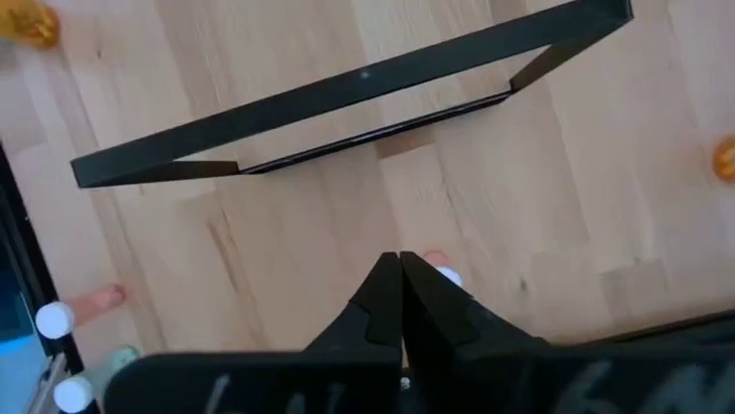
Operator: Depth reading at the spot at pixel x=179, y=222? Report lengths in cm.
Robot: 33.5 centimeters
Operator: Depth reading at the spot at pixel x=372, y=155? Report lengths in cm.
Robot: 30.6 centimeters
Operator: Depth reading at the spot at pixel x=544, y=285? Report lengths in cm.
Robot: 30.1 centimeters
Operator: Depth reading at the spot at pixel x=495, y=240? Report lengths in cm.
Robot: 30.2 centimeters
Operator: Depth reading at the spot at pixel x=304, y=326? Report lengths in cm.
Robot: 33.0 centimeters
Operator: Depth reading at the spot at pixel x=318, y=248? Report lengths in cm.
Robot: 32.1 centimeters
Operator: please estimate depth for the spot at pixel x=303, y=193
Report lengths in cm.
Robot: 31.7 centimeters
